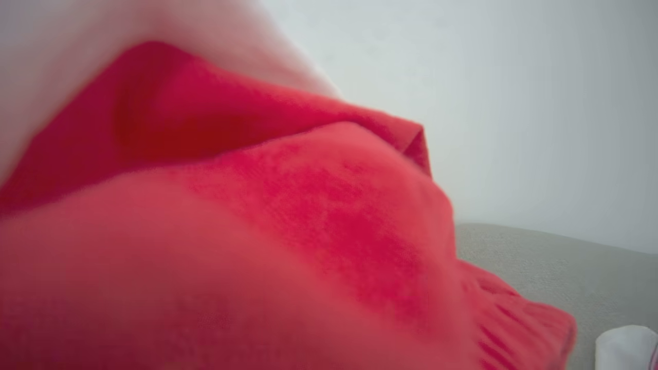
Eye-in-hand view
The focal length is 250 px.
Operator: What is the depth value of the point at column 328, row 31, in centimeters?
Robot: 42.5cm.
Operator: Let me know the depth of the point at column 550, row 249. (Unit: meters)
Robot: 0.361m.
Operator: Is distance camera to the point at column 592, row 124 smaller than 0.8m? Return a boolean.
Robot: True
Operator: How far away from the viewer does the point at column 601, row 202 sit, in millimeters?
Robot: 439mm.
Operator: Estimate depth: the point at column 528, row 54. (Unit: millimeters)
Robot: 371mm.
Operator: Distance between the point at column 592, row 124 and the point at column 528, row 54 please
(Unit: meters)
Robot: 0.163m.
